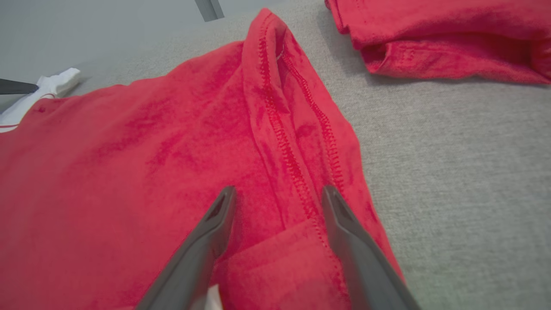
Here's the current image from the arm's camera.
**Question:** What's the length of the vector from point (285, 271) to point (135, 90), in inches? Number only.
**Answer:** 7.1

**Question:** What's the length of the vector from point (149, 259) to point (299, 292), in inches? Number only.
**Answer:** 2.9

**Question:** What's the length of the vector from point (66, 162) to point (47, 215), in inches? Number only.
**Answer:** 1.5

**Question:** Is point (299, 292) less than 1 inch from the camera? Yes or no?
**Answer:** no

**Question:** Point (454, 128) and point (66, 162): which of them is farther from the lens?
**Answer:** point (66, 162)

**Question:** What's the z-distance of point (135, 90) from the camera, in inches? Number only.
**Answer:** 6.7

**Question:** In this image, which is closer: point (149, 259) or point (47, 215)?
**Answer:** point (149, 259)

